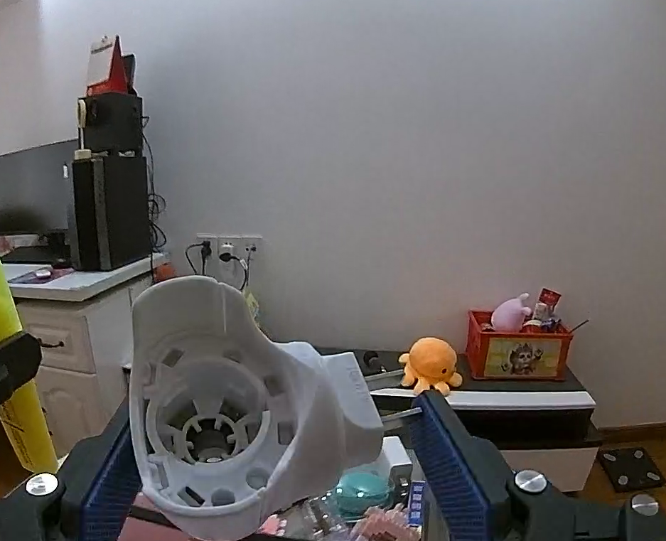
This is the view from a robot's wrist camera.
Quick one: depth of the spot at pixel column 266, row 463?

0.078 m

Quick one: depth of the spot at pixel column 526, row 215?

1.401 m

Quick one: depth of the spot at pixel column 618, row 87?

1.258 m

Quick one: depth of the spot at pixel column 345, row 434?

0.089 m

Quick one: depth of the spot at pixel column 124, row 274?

1.259 m

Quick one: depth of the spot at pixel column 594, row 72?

1.262 m

